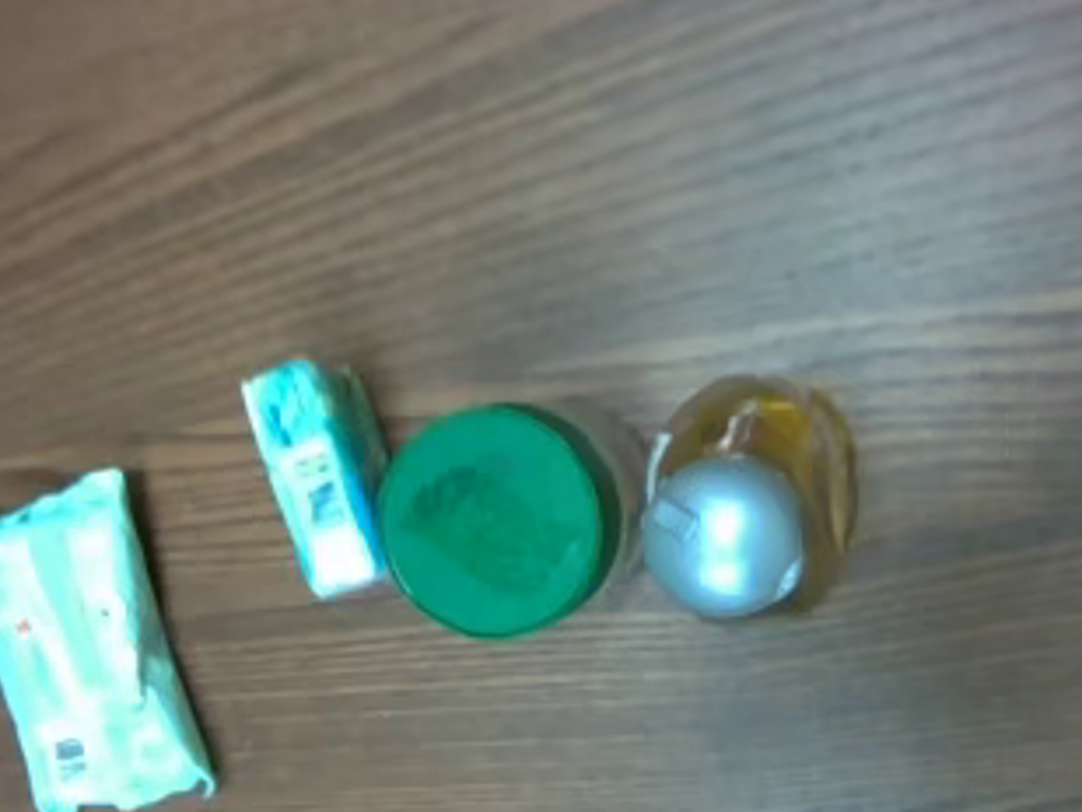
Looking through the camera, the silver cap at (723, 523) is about 21.6 centimeters away.
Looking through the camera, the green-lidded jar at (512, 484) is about 31.3 centimeters away.
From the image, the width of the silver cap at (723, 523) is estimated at 3.0 centimeters.
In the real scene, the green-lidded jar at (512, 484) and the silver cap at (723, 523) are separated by 10.8 centimeters, point to point.
